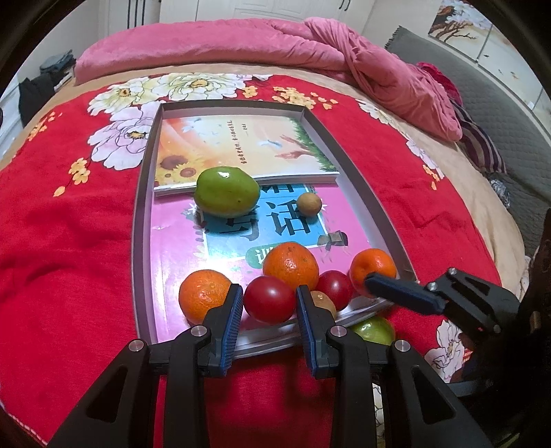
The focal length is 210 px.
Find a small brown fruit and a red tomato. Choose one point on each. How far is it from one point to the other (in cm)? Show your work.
Small brown fruit: at (309, 203), depth ≈ 19.3 cm
Red tomato: at (268, 299), depth ≈ 11.2 cm
Gap in the image plane ≈ 7.4 cm
Depth gap = 19.3 − 11.2 = 8.1 cm
Total distance = √(gap in the image plane² + depth gap²) = √(7.4² + 8.1²) = 11.0 cm
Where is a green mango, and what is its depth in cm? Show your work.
Location: (226, 192)
Edge pixels: (196, 185), (258, 198)
Size in pixels = √((258 − 196)² + (198 − 185)²) = 63 px
Real size ≈ 5.1 cm
Depth = focal length × real size ÷ size in pixels = 210 × 5.1 ÷ 63 = 17.0 cm
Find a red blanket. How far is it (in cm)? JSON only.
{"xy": [89, 234], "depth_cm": 14.2}
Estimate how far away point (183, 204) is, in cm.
18.2
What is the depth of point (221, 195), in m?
0.157
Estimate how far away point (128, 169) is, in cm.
18.5
